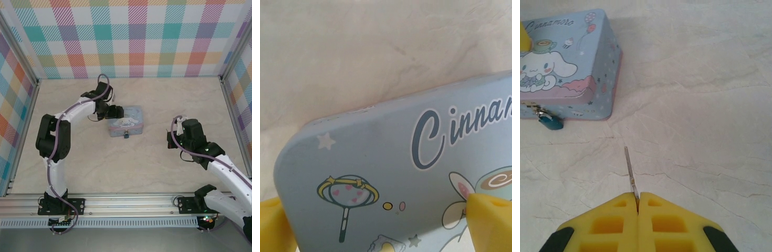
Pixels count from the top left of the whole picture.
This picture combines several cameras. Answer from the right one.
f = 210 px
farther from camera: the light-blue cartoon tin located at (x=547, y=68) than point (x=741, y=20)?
No
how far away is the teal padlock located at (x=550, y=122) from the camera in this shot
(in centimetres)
27.9 centimetres
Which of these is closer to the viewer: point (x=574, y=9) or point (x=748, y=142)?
Point (x=748, y=142)
